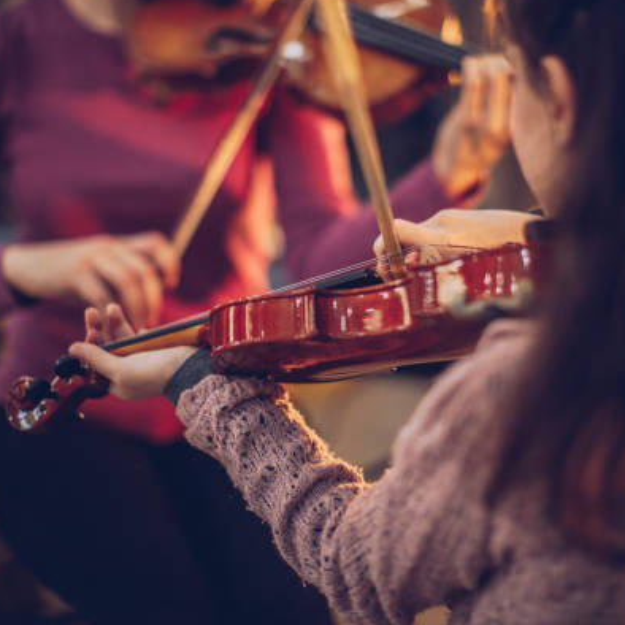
How far into the scene is the violin at <324, 325>, counting from the camera, in cm?

79.8 centimeters.

Which is nearest the camera out of the surface at <601, 325> and the surface at <170, 107>?

The surface at <601, 325>.

Can you estimate how far the surface at <170, 107> is from the violin at <324, 325>, in cm?

50.5 centimeters.

How far away from the viewer does the surface at <88, 38> sit, in cm?

114.6 centimeters.

Between the surface at <88, 38> and the surface at <601, 325>, what's the distance, in cm?

78.7 centimeters.

What's the camera's distance to the surface at <149, 257>, in cm?

105.9 centimeters.

